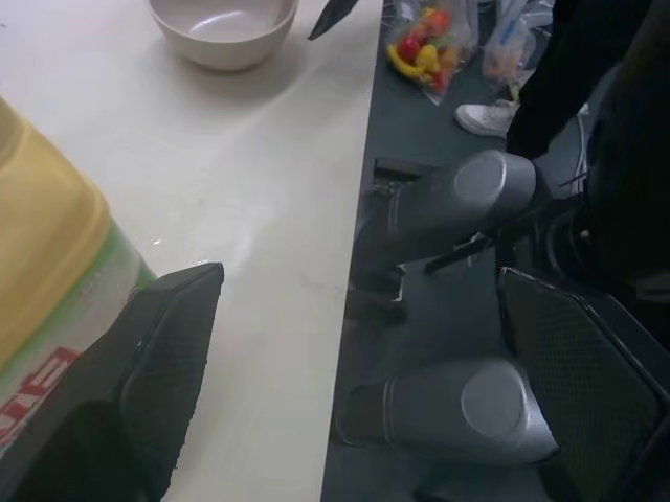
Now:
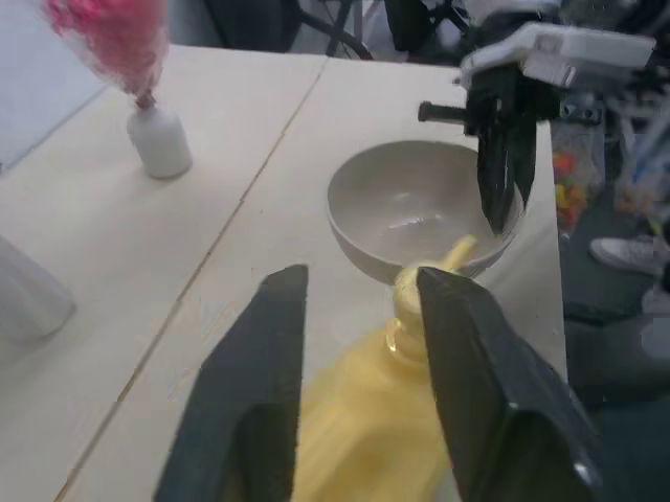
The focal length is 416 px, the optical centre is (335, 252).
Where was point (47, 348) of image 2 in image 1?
out of view
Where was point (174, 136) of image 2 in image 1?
out of view
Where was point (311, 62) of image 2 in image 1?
out of view
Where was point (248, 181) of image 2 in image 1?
out of view
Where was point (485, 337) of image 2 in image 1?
on the gripper
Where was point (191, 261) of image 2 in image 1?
out of view
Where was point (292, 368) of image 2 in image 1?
on the gripper
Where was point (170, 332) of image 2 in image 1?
out of view
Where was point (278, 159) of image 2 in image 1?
out of view
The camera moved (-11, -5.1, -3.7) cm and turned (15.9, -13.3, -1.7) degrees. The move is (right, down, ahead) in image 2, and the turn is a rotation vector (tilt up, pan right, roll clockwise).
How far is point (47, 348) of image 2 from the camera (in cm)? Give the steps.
Same point in image 1: out of view, so can't triangulate
Estimated depth ≈ 41.2 cm
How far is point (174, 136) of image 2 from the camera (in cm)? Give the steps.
Same point in image 1: out of view, so can't triangulate
Estimated depth ≈ 52.2 cm
